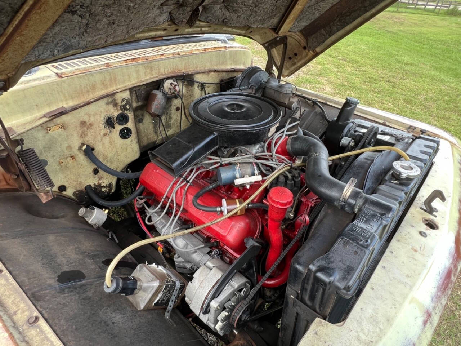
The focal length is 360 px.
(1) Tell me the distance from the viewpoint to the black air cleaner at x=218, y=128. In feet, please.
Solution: 4.0
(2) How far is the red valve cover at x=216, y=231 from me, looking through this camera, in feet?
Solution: 3.9
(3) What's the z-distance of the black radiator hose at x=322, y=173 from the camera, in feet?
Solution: 3.5
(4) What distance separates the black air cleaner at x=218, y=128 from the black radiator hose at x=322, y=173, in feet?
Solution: 1.3
